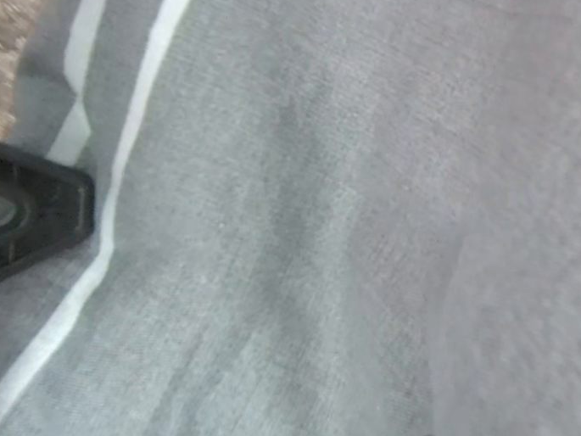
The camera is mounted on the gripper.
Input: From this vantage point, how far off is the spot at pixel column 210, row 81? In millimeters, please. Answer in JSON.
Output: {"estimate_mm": 156}
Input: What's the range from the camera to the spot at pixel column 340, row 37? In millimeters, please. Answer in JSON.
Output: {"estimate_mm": 146}
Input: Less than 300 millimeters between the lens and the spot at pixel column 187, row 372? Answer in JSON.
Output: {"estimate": true}
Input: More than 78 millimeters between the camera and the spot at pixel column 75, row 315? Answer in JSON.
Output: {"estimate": true}
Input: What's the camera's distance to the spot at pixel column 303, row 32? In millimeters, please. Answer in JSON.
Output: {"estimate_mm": 149}
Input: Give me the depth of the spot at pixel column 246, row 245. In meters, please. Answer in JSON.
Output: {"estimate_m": 0.153}
